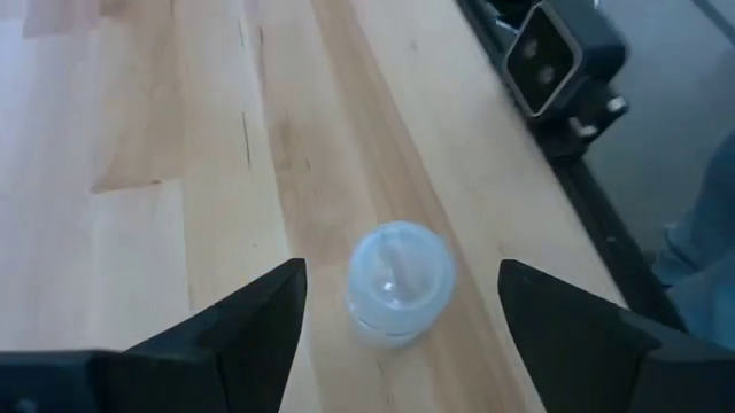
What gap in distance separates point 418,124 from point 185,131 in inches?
5.21

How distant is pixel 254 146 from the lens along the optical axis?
0.674ft

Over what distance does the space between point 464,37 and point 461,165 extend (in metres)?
0.10

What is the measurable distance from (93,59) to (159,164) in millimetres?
98

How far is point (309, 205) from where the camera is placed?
0.19 metres

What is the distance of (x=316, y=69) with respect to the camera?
0.764 feet

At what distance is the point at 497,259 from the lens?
18.2cm

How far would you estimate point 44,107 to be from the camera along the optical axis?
21.2 cm

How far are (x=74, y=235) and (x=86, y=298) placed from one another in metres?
0.03

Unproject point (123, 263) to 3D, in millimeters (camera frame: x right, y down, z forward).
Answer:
(-116, 25, 174)

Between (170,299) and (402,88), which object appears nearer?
(170,299)

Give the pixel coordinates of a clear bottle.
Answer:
(397,282)

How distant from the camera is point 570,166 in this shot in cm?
20.7

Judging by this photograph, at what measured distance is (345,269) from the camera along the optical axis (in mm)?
177

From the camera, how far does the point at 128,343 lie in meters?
0.16

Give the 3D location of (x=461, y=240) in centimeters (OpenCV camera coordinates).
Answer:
(4.5, 1.5, 18.5)

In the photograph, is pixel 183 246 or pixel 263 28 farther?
pixel 263 28
